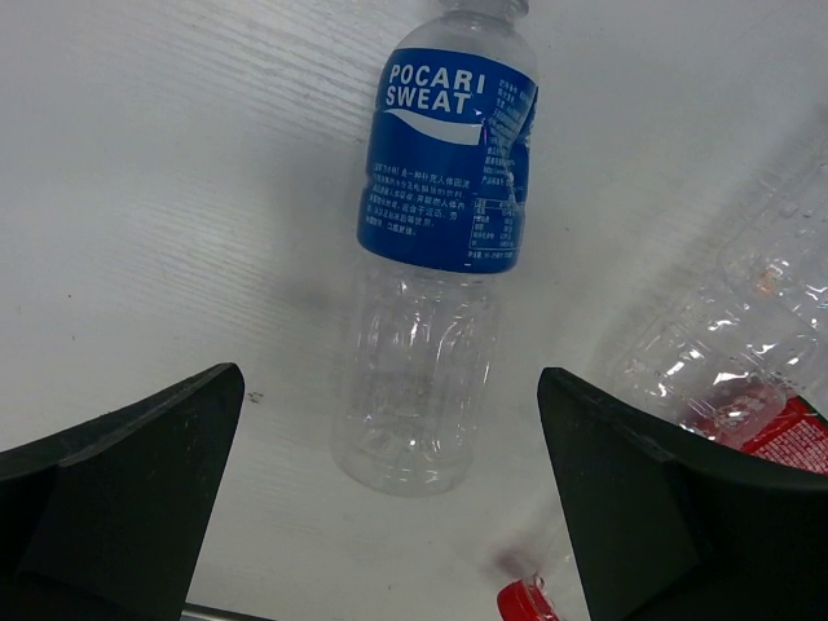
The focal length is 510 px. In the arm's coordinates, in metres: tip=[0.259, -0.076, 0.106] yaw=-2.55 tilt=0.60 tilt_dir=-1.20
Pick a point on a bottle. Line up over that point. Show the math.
Bottle: pixel (446, 168)
Spot straight below the gripper: (368, 298)
Gap right in the image ≈ 0.022 m
Gap up in the image ≈ 0.058 m
Image right, in the arm's axes = (cos(yaw), sin(yaw)) = (cos(-2.55), sin(-2.55)) = (-0.830, -0.558)
Image up, in the arm's axes = (-sin(yaw), cos(yaw)) = (0.558, -0.830)
Move = gap right · image right + gap up · image up = 0.022 · (-0.830, -0.558) + 0.058 · (0.558, -0.830) = (0.014, -0.060) m
New position = tip + move = (0.259, -0.076) + (0.014, -0.060) = (0.273, -0.136) m
Distance to move = √(0.014² + (-0.060)²) = 0.062 m
Lined up already (within 0.02 m)? 0.062 ≥ 0.02, so no
